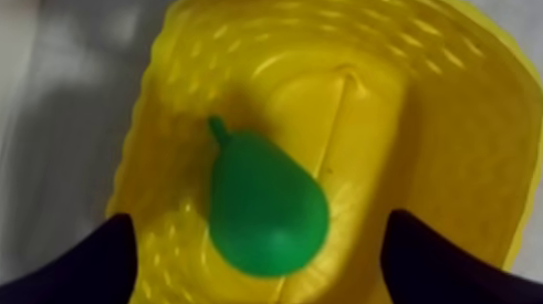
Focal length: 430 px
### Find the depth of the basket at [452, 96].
That's 244 millimeters.

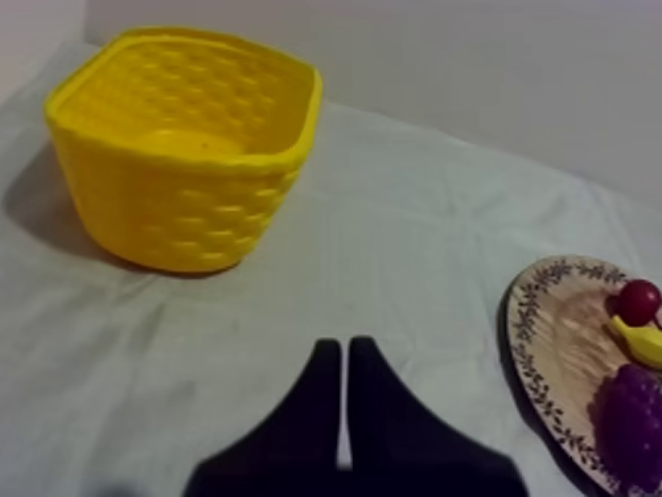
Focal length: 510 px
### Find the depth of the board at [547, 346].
That's 416 millimeters.

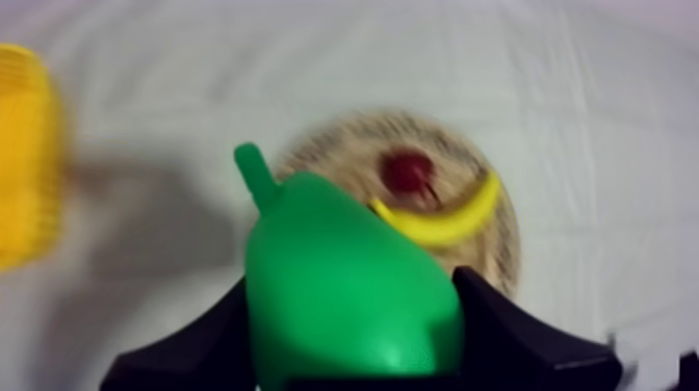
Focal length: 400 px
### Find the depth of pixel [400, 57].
That's 484 millimeters.

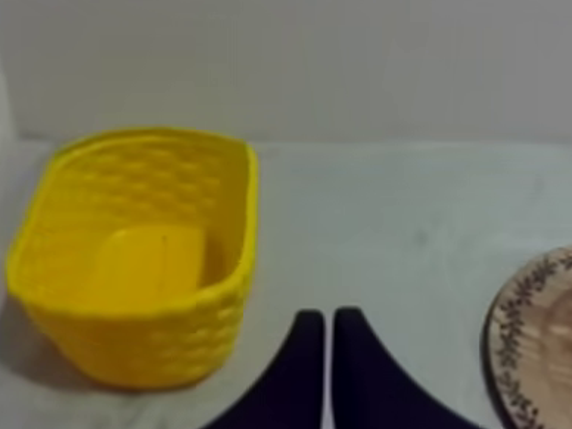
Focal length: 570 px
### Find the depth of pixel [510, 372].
That's 451 millimeters.

